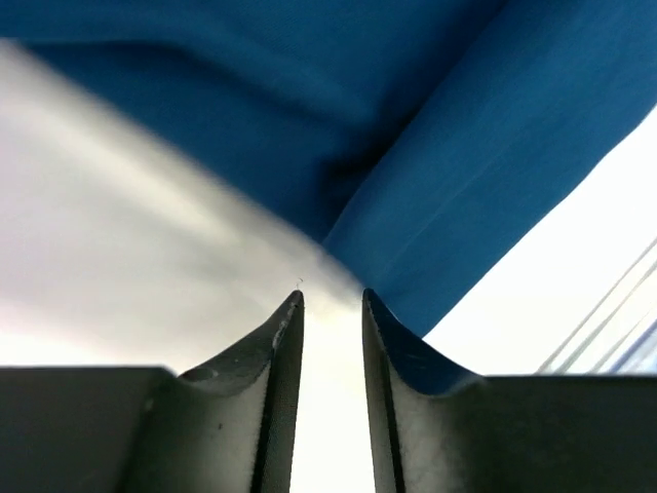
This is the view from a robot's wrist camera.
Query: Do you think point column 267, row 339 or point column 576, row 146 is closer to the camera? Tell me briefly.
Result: Point column 267, row 339, it seems.
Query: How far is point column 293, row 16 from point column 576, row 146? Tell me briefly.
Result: ~11.1 cm
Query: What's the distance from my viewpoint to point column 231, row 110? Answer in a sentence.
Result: It's 13.9 cm away.
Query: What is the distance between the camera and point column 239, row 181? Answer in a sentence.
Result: That's 15.0 cm.
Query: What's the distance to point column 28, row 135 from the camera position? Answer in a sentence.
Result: Its depth is about 12.3 cm.
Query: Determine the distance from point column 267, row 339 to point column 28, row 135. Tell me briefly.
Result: Roughly 10.0 cm in a straight line.
